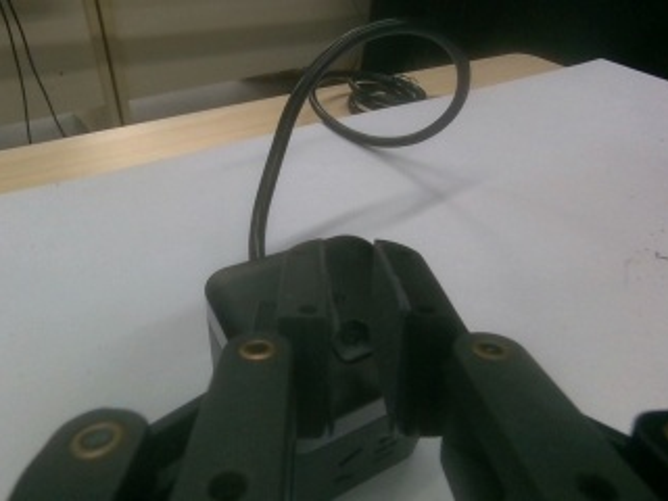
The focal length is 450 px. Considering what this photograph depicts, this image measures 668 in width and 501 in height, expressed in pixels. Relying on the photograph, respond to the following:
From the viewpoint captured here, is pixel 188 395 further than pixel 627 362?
No

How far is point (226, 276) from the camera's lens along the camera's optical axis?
133mm

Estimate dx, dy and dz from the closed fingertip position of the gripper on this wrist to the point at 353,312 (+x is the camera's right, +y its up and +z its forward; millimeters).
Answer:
(2, -9, 0)

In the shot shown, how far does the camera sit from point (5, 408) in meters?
0.154

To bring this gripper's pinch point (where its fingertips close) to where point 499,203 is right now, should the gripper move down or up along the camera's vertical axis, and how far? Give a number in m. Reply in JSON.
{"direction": "up", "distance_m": 0.036}

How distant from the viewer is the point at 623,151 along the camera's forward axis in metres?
0.366

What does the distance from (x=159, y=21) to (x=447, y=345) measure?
1.401m

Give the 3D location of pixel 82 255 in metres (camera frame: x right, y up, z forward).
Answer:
(-0.125, -0.003, 0.215)

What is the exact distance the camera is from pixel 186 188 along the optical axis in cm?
26.6

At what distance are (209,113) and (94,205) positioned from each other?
174 mm

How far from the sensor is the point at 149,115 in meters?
1.339

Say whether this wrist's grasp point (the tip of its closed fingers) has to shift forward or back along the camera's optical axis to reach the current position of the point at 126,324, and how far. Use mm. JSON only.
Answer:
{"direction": "forward", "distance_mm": 75}

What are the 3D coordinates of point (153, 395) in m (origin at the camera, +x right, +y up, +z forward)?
(-0.068, -0.055, 0.165)

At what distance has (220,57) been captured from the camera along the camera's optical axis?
4.514 feet

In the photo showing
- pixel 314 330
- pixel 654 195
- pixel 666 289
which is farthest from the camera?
pixel 654 195

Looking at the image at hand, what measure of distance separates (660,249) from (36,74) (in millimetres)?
1324

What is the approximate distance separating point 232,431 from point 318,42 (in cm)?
167.2

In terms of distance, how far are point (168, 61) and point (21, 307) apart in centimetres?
128.9

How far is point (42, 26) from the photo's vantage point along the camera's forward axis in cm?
104.3

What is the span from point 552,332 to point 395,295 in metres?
0.158

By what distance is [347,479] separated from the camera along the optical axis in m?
0.139

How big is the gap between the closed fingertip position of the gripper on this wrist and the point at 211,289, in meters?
0.043

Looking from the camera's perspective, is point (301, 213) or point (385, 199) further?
point (385, 199)

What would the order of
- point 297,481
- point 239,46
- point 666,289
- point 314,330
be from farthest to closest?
point 239,46, point 666,289, point 297,481, point 314,330

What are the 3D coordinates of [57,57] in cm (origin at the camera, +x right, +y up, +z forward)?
(-70.6, 49.3, 109.7)

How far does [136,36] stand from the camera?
119.6cm
